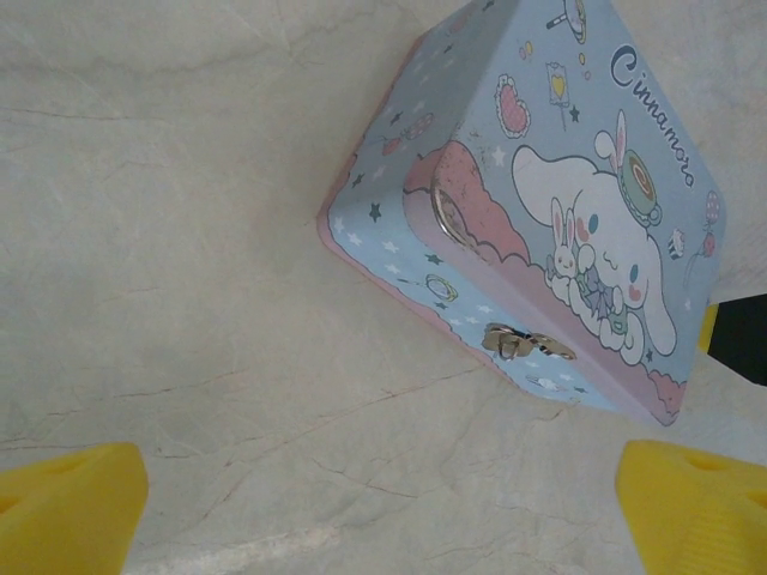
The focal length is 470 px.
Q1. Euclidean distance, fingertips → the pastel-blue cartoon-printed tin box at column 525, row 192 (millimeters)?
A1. Around 100 millimeters.

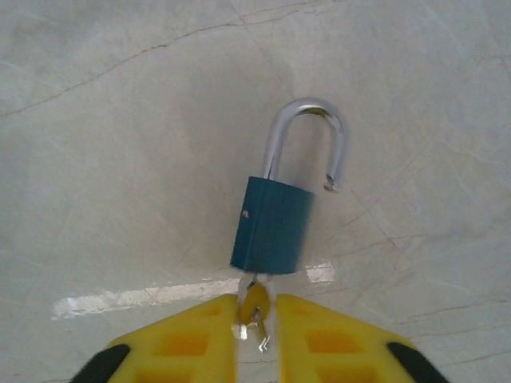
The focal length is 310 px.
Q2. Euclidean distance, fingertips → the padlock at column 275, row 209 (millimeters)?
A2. Around 31 millimeters.

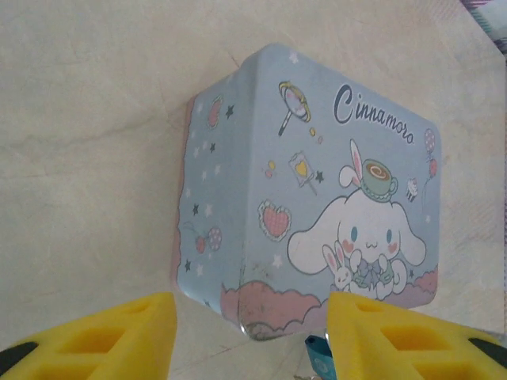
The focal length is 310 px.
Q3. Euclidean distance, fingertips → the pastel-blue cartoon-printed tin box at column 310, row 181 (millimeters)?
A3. Around 70 millimeters.

